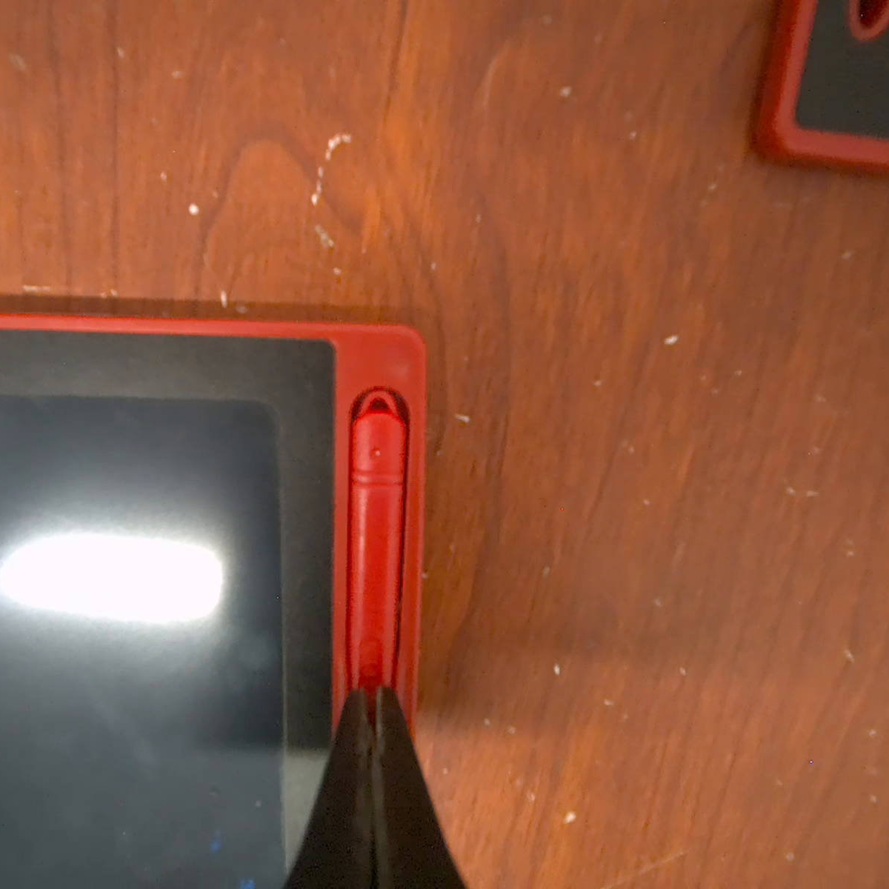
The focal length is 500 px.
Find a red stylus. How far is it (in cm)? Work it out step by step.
Pixel: (381, 427)
Endpoints: (374, 688), (379, 389)
Span in pixels = √((379 - 374)² + (688 - 389)²) = 299 px
Real span ≈ 5.2 cm
Distance from the camera = focal length × real span / span in pixels = 500 × 5.2 / 299 = 8.7 cm
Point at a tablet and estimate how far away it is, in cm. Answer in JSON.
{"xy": [21, 523], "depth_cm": 8.7}
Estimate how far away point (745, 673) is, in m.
0.10
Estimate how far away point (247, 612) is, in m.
0.09
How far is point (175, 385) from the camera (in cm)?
8.3
